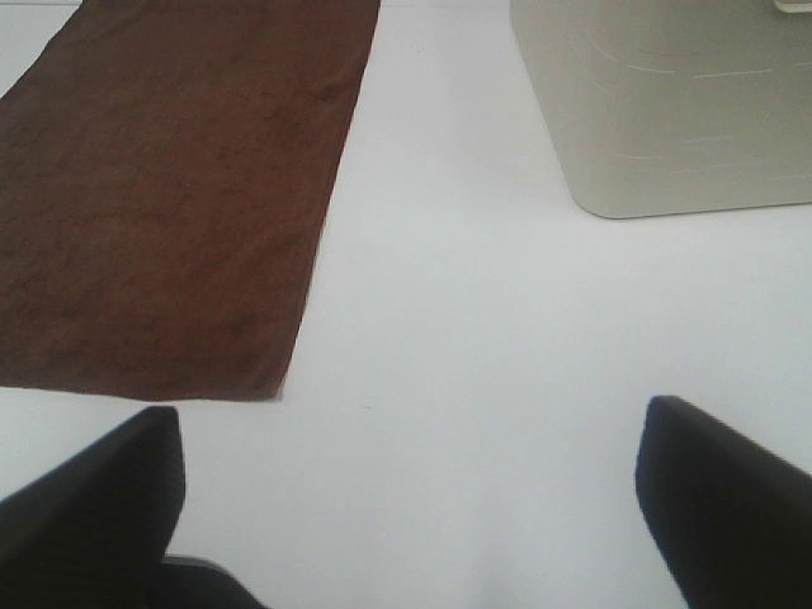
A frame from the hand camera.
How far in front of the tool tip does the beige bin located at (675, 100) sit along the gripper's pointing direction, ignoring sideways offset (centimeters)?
28.8
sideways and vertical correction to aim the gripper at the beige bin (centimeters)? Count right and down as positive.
[16.5, -3.8]
